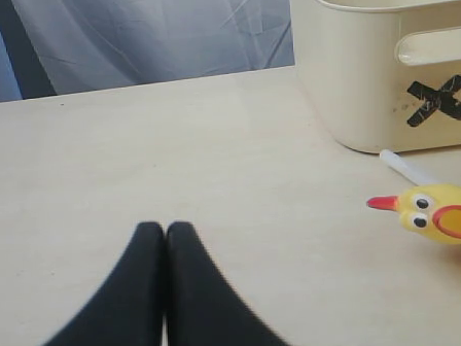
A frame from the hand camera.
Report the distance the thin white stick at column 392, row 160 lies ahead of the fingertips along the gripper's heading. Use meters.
0.313 meters
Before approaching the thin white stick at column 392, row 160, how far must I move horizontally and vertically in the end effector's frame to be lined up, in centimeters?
20.4 centimeters right, 11.9 centimeters down
